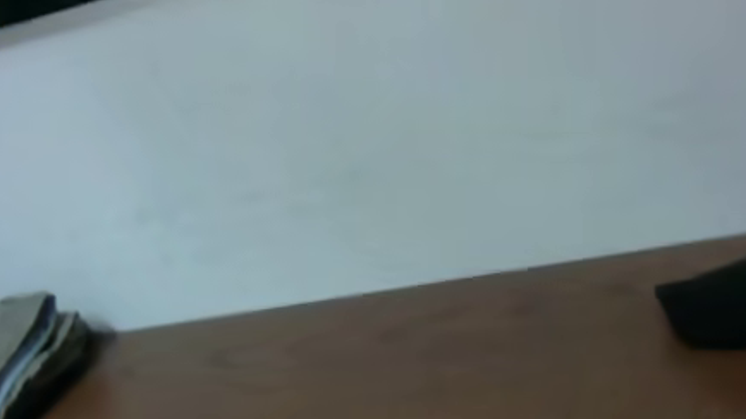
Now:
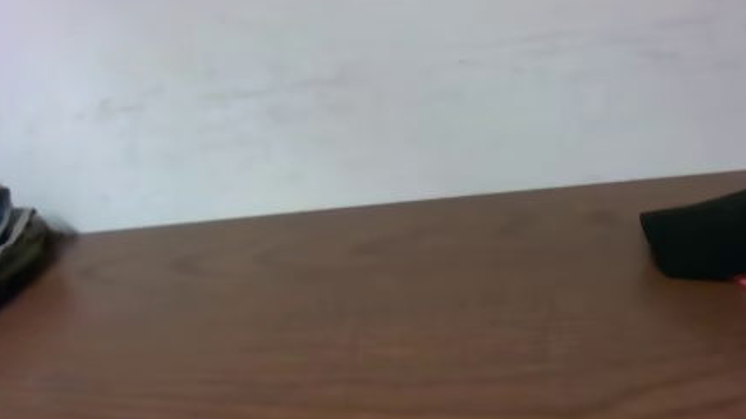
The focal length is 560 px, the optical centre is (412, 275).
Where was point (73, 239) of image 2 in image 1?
[112, 338]
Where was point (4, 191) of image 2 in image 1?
[50, 298]
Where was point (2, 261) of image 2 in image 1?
[48, 366]
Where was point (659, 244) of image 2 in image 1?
[676, 316]
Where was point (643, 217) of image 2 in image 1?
[658, 289]
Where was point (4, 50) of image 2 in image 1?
[52, 171]
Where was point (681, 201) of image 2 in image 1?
[697, 268]
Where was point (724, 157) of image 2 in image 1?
[735, 222]
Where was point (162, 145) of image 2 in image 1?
[195, 245]
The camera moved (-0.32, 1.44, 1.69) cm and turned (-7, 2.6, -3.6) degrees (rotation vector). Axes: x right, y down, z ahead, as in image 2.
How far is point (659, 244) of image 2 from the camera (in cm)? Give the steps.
Match in image 1: (676, 316)
Lens distortion: small
Corrected for the turn = (676, 316) rotated by (7, -2.6, 3.6) degrees = (644, 263)
Disparity in y = 263 - 244 = 19 px
Pixels from centre = 263 - 275 = -12 px
Depth = (focal length * move down - pixels from centre * move ahead) / disparity = (560 * 1.44 - (-12) * 1.69) / 19 = (806.4 - (-20.28)) / 19 = 826.68 / 19 = 43.5 cm
